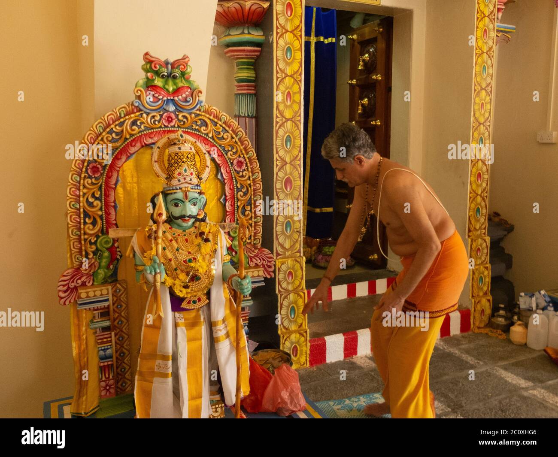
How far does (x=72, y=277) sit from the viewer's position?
2895 mm

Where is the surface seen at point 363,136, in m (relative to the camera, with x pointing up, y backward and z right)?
(0.51, -2.82, 0.47)

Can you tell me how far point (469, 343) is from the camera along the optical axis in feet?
14.5

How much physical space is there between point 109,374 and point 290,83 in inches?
91.0

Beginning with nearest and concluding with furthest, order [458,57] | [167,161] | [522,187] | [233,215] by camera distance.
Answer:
[167,161]
[233,215]
[458,57]
[522,187]

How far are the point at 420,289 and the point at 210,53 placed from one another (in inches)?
94.5

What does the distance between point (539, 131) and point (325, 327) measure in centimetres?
292

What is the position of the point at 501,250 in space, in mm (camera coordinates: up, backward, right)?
(-239, -5445, 2380)

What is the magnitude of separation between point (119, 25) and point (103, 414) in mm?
2301

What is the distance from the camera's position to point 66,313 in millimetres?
3537

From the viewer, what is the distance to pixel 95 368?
3.05 m

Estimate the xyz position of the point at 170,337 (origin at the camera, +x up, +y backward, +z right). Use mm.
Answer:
(-573, -2670, -572)

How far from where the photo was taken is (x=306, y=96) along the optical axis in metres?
5.18

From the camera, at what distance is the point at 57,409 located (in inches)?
124

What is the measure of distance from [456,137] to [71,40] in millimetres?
3230

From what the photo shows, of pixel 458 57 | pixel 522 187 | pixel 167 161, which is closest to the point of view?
pixel 167 161

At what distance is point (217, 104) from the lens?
13.1 ft

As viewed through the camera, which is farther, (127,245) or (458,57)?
(458,57)

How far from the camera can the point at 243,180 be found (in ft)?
10.6

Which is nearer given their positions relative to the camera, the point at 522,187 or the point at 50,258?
the point at 50,258

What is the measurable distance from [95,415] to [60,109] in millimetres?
1964

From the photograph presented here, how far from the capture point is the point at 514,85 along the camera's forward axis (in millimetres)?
5316
